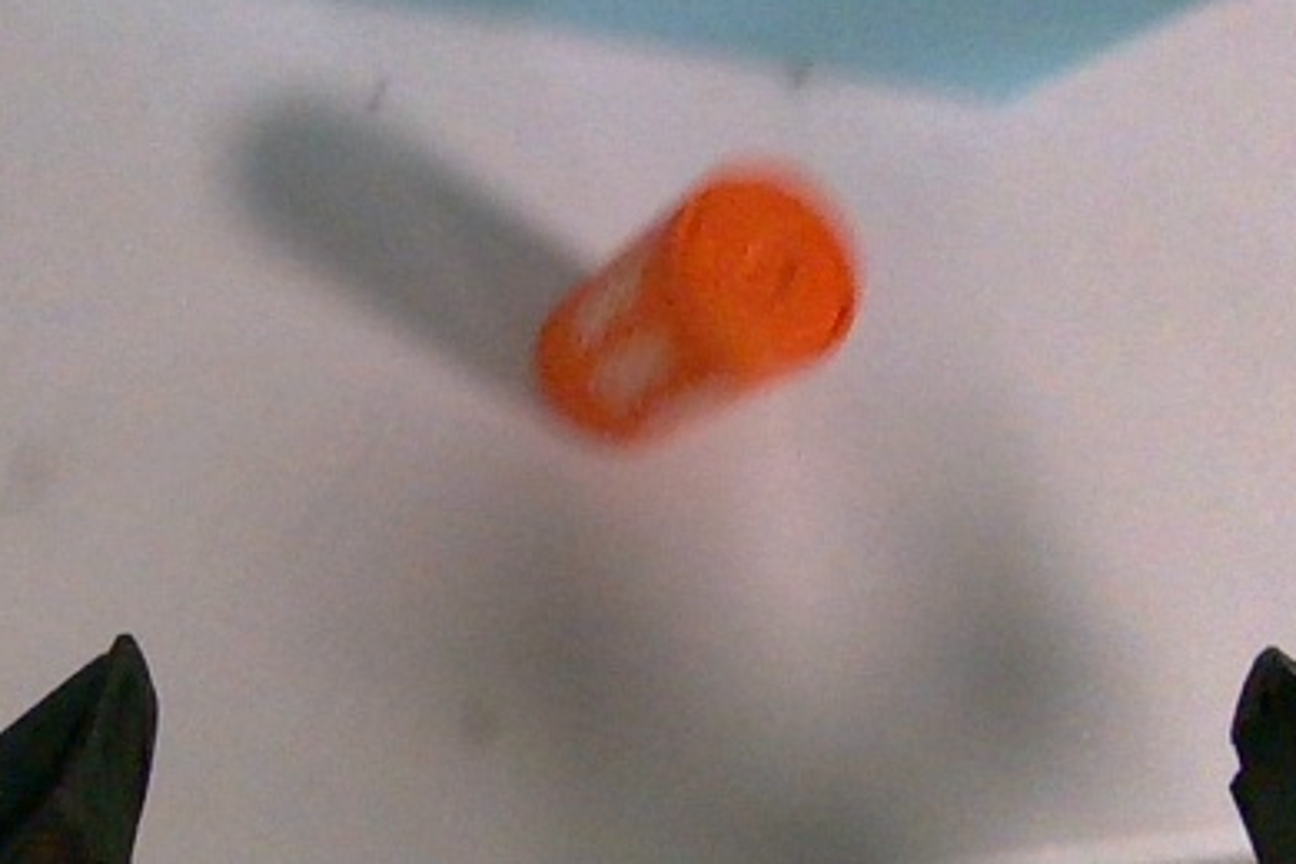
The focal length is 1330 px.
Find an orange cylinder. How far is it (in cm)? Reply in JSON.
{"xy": [736, 290], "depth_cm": 27.6}
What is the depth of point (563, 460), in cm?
34.4
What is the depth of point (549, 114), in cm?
36.9
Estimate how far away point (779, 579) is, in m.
0.359
